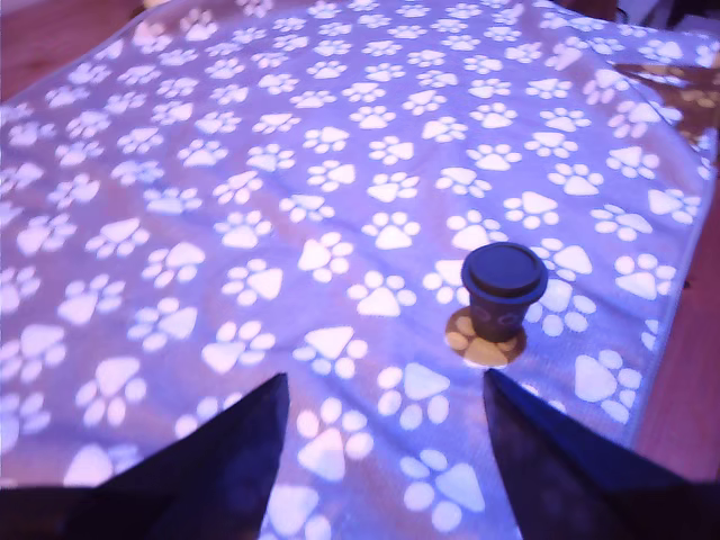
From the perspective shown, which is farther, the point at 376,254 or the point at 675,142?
the point at 675,142

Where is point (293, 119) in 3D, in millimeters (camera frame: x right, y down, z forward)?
(-53, -116, 380)

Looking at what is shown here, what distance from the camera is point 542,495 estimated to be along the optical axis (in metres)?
0.09

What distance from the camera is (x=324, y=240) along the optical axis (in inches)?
11.28

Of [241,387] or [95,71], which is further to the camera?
[95,71]

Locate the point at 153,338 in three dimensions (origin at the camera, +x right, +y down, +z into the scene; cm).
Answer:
(-10.1, 3.0, 24.6)

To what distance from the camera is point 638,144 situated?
0.33 metres

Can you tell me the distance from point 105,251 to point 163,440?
130 millimetres

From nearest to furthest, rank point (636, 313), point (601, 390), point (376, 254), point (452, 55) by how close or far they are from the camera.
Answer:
1. point (601, 390)
2. point (636, 313)
3. point (376, 254)
4. point (452, 55)

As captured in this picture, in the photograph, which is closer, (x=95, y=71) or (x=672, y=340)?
(x=672, y=340)

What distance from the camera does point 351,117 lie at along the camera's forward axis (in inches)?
14.88

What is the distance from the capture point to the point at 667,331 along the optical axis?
0.24m

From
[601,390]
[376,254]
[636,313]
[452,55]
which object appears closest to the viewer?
[601,390]

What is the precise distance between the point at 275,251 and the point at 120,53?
313 mm

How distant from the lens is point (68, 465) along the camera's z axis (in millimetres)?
204

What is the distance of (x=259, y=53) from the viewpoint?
460 millimetres

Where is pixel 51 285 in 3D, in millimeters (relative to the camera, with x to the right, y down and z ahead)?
(-167, 5, 273)

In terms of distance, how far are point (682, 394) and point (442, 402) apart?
0.333 ft

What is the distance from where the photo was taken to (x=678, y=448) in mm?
201

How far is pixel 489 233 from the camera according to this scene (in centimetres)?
28.0

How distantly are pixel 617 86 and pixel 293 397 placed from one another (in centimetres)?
31.9

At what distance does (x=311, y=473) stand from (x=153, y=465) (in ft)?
0.40

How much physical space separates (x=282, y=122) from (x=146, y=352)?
20.8cm
